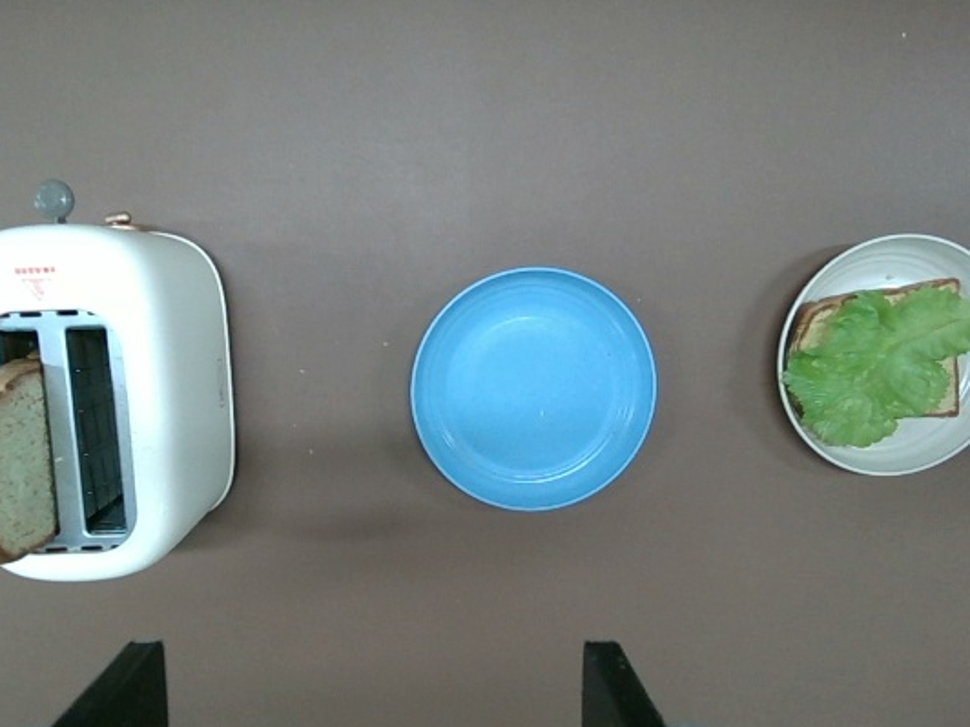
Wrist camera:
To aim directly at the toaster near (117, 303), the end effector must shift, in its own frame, up.
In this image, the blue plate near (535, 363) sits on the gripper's right.
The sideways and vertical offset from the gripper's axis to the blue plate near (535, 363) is 10.3 cm to the right and 4.6 cm up.
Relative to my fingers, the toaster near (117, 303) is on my left.
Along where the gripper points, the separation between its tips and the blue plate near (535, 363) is 42.5 cm.
